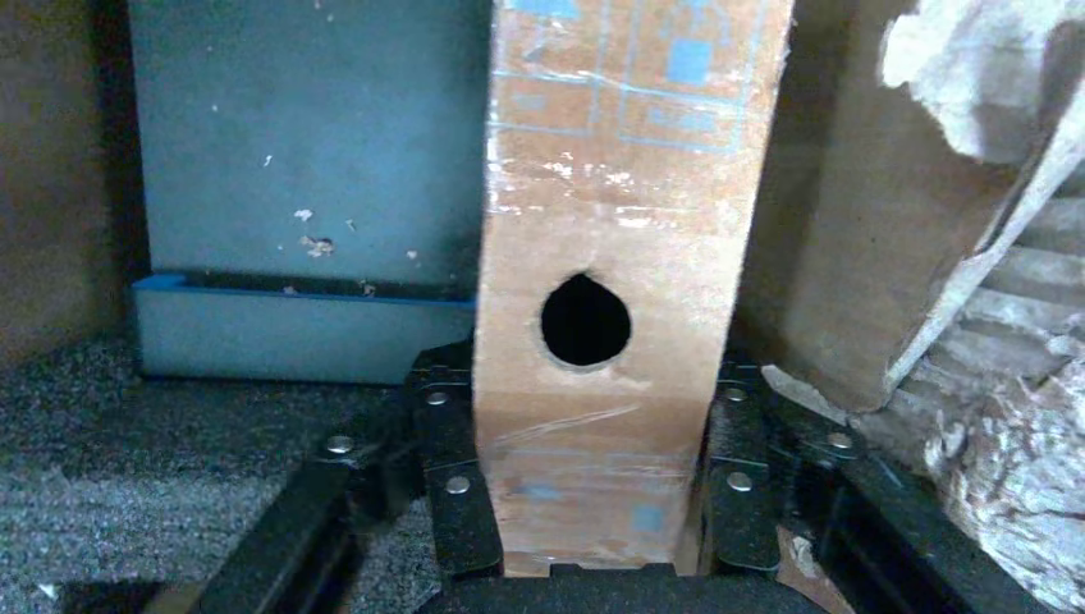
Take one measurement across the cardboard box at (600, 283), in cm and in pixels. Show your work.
True size ~ 4.8 cm
Edges: (482, 277), (733, 291)
Size in pixels = sqrt((733 - 482)**2 + (291 - 277)**2) = 251 px
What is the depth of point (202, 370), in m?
0.234
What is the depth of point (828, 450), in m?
0.104
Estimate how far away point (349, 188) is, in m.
0.233
